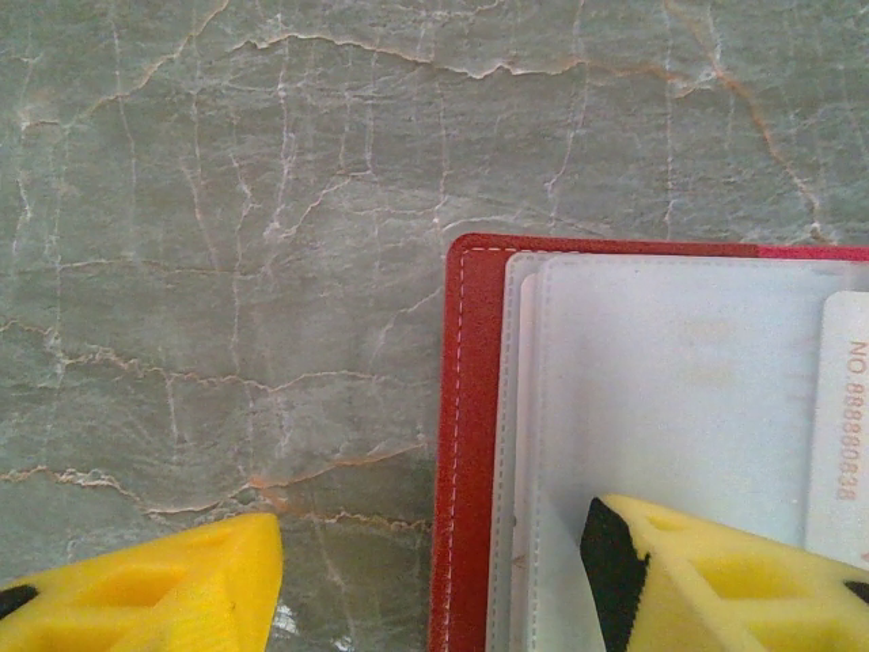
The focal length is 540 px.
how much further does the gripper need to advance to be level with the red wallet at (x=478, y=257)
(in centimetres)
3.4 centimetres
